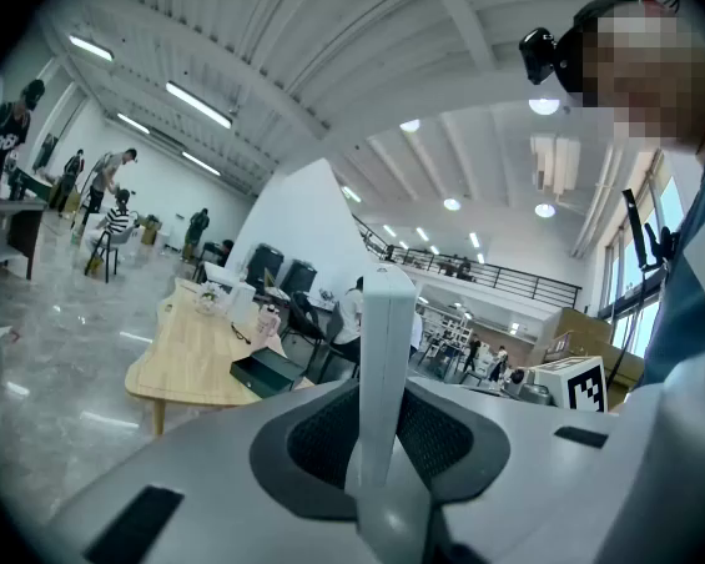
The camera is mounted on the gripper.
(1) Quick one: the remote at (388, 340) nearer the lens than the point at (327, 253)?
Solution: Yes.
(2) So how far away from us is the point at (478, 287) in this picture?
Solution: 5.24 meters.
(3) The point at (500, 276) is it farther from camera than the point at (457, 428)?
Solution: Yes.
